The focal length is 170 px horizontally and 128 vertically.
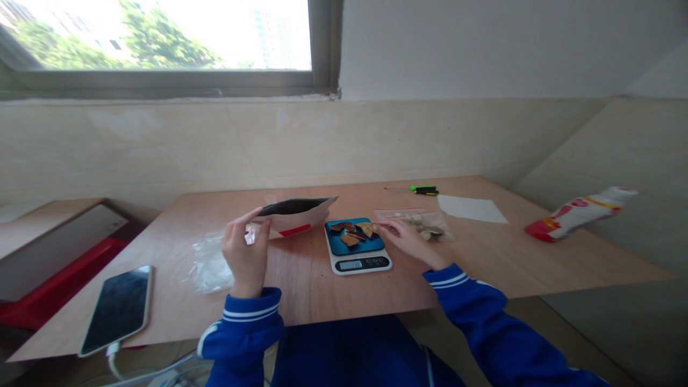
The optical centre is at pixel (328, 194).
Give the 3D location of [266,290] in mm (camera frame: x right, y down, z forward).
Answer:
(-94, 194, 260)

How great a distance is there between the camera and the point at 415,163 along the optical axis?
64.1cm

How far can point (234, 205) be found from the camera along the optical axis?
23.55 inches

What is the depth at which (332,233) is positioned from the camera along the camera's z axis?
446 millimetres

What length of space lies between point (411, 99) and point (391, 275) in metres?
0.619

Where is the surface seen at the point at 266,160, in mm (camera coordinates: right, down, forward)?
(-215, -155, 591)

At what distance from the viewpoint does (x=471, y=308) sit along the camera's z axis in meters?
0.243

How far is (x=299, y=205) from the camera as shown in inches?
17.34

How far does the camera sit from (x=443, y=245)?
42.1cm

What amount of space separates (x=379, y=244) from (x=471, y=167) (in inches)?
22.75

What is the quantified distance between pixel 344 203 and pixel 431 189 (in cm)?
33.6

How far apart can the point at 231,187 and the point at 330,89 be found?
0.550 meters

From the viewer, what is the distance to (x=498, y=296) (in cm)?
24.8

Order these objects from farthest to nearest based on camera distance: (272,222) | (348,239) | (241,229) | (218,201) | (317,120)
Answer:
(218,201), (317,120), (348,239), (272,222), (241,229)

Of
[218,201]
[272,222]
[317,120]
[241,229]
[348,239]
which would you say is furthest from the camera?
[218,201]

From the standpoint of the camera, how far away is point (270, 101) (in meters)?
0.465

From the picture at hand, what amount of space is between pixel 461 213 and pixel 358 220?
340 mm

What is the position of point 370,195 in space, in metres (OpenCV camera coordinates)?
(0.150, 0.004, 0.617)

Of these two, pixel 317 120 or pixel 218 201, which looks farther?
pixel 218 201

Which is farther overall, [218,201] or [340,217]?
[218,201]

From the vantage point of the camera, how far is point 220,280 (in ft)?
1.126

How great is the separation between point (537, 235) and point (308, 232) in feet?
1.920

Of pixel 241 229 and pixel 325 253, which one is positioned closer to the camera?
pixel 241 229
